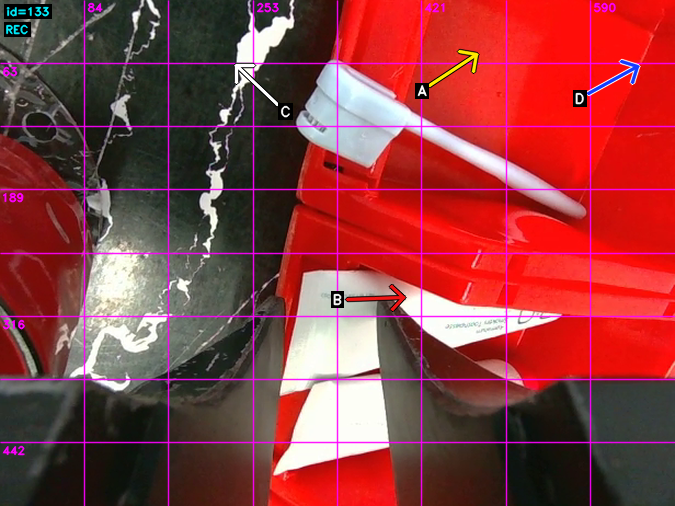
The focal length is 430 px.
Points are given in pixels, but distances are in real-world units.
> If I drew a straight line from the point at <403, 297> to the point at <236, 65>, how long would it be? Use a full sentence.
Going straight from the point at <403, 297> to the point at <236, 65> covers 10.4 centimeters.
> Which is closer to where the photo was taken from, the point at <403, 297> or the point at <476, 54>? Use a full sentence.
The point at <403, 297> and the point at <476, 54> differ in depth, and the closer of them is the point at <403, 297>.
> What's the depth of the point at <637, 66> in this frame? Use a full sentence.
Looking through the camera, the point at <637, 66> is about 21.8 centimeters away.
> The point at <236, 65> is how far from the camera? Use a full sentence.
Measured from the camera, the point at <236, 65> is 15.6 centimeters away.
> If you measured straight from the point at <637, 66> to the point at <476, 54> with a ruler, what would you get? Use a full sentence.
The distance from the point at <637, 66> to the point at <476, 54> is 10.0 centimeters.
